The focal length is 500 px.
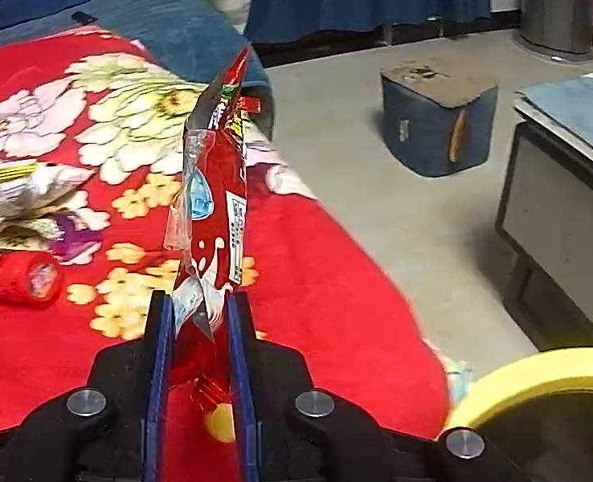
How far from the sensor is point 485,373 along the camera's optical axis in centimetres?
85.6

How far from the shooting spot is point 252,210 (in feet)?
0.93

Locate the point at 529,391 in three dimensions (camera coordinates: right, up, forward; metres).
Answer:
(0.146, -0.094, 0.271)

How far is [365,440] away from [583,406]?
0.942 ft

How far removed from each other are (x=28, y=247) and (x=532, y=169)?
0.73 meters

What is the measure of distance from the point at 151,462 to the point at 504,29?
2.57 m

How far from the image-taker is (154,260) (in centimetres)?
27.4

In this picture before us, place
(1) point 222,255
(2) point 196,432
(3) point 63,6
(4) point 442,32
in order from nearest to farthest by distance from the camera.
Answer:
(1) point 222,255, (2) point 196,432, (3) point 63,6, (4) point 442,32

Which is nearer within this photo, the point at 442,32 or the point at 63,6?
the point at 63,6

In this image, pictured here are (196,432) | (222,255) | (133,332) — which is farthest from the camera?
(133,332)

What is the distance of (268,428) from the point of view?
0.261ft

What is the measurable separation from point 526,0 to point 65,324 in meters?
2.38

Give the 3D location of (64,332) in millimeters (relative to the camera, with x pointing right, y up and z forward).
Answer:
(-114, -49, 226)

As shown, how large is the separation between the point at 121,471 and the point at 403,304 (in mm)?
190

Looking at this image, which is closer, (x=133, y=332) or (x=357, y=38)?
(x=133, y=332)

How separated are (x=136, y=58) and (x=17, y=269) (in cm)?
37.9

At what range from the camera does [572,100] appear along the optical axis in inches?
27.63

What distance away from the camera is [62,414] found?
2.79 inches

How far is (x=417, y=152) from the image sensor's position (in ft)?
4.22

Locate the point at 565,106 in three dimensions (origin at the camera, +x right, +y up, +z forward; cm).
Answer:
(44.3, 19.7, 69.0)

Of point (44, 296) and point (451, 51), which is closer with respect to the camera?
point (44, 296)

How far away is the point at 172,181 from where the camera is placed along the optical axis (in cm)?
31.1

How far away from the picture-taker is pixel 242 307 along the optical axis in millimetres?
114
